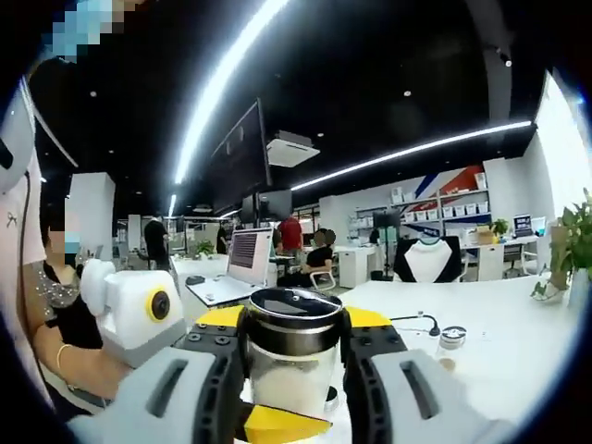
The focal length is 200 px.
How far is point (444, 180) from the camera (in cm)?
385.6
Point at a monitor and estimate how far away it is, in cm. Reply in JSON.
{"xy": [274, 203], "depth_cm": 213.2}
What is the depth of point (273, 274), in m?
2.179
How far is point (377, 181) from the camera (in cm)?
525.3
